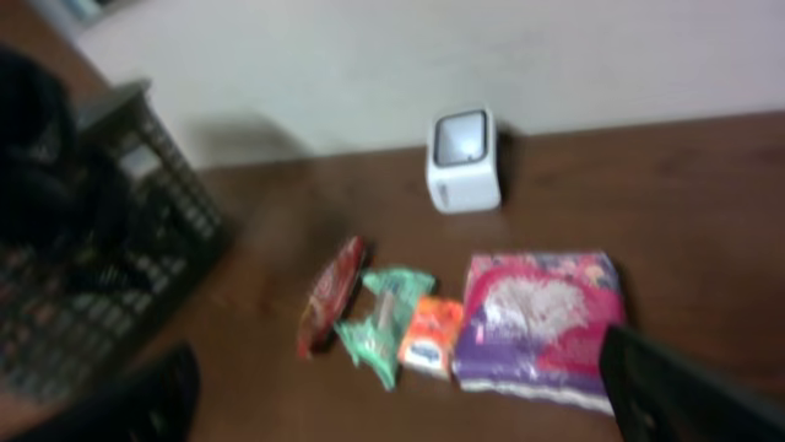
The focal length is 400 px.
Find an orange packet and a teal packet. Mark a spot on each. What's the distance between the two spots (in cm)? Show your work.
Orange packet: pixel (437, 318), depth ≈ 38.5 cm
Teal packet: pixel (372, 337), depth ≈ 38.9 cm
Gap in the image plane ≈ 6.6 cm
Depth gap = 38.9 - 38.5 = 0.4 cm
Straight-line distance = √(gap in the image plane² + depth gap²) = √(6.6² + 0.4²) = 6.6 cm
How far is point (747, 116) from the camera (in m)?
0.452
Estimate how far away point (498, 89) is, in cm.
54.6
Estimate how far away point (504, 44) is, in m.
0.499
